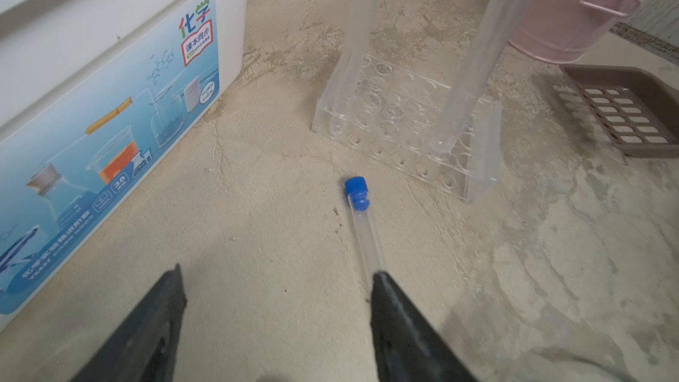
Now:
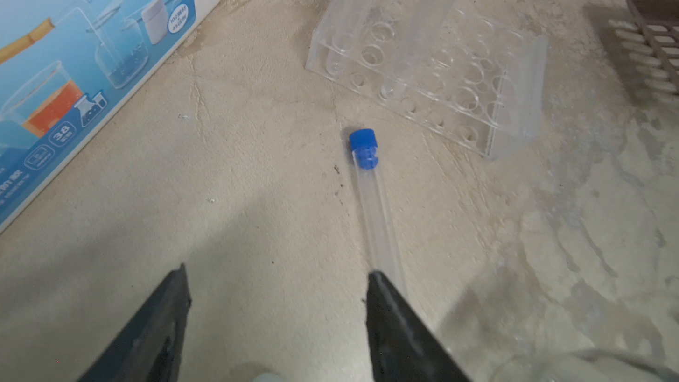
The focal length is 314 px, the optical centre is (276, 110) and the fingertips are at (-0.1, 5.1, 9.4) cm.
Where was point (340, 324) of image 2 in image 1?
[344, 343]
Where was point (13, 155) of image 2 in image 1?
[88, 198]
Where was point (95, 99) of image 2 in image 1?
[145, 155]
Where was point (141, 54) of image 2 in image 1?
[179, 120]
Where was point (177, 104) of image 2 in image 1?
[203, 160]
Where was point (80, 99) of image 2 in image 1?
[135, 155]
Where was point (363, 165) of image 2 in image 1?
[357, 207]
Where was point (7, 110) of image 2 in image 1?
[93, 162]
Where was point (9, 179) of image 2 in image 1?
[80, 217]
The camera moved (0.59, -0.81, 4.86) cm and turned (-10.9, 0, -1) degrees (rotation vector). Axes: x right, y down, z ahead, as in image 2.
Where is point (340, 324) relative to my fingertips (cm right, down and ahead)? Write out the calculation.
Same point in image 1: (344, 343)
Lens distortion: small
Corrected for the turn = (344, 343) rotated by (10.9, 0, 1) degrees = (333, 262)
Parallax in y = 262 - 324 = -62 px
Pixels from centre = 262 - 110 = 152 px
Depth = (focal length × move down - pixels from centre × move ahead) / parallax = (314 × (-0.81) - 152 × 4.86) / (-62) = (-254.34 - 738.72) / (-62) = -993.06 / (-62) = 16.0 cm
Right of the camera ≈ 3.3 cm
Down from the camera ≈ 10.2 cm
From the fingertips = (right, down, depth) - fingertips = (3.3, 10.2, 16.0) - (-0.1, 5.1, 9.4) = (3.4, 5.1, 6.6) cm
If I closed now, would that point be between the fingertips? no
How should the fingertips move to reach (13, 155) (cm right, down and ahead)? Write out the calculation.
Same point in image 1: (88, 198)
Lens distortion: small
Corrected for the turn = (88, 198) rotated by (10.9, 0, 1) degrees = (93, 133)
Parallax in x = 93 - 13 = 80 px
Pixels from centre = 93 - 276 = -183 px
Depth = (focal length × move right - pixels from centre × move ahead) / parallax = (314 × 0.59 - (-183) × 4.86) / 80 = (185.26 - (-889.38)) / 80 = 1074.64 / 80 = 13.4 cm
Right of the camera = (x - centre x) × depth / focal length = (13 - 276) × 13.4 / 314 = -11.2 cm
Down from the camera = (y - centre y) × depth / focal length = (155 - 110) × 13.4 / 314 = 1.9 cm
From the fingertips = (right, down, depth) - fingertips = (-11.2, 1.9, 13.4) - (-0.1, 5.1, 9.4) = (-11.1, -3.2, 4.0) cm
If I closed now, would that point be between the fingertips? no
